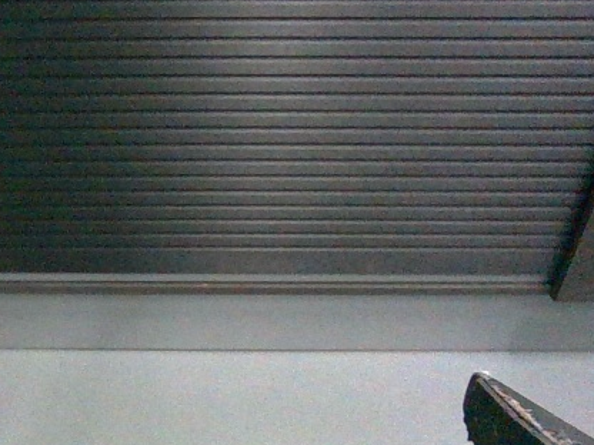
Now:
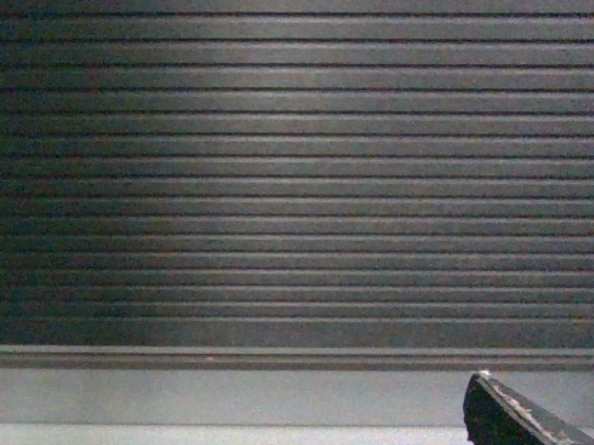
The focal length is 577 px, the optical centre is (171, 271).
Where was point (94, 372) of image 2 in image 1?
[112, 302]
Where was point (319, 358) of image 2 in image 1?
[301, 283]
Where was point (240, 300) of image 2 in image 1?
[235, 231]
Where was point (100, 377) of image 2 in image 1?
[117, 306]
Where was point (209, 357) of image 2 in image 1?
[209, 282]
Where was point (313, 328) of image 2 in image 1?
[295, 256]
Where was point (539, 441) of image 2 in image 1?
on the gripper
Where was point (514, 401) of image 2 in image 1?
on the gripper
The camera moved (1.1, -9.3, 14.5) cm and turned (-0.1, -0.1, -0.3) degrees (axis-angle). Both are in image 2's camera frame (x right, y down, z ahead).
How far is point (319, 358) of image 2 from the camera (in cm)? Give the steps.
In image 1: (301, 283)
Lens distortion: small
With the camera's turn undone = (301, 283) rotated by (0.1, 0.1, 0.3) degrees = (302, 283)
Parallax in y = 283 − 358 = -75 px
Pixels from centre = 283 − 271 = 12 px
Depth = (focal length × move down − pixels from centre × move ahead) ÷ parallax = (577 × (-9.3) − 12 × 14.5) ÷ (-75) = (-5366.1 − 174) ÷ (-75) = -5540.1 ÷ (-75) = 73.9 cm
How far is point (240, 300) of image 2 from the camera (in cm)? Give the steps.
In image 1: (235, 231)
Lens distortion: small
With the camera's turn undone = (235, 231) rotated by (0.1, 0.1, 0.3) degrees = (236, 230)
Parallax in y = 230 − 300 = -70 px
Pixels from centre = 230 − 271 = -41 px
Depth = (focal length × move down − pixels from centre × move ahead) ÷ parallax = (577 × (-9.3) − (-41) × 14.5) ÷ (-70) = (-5366.1 − (-594.5)) ÷ (-70) = -4771.6 ÷ (-70) = 68.2 cm
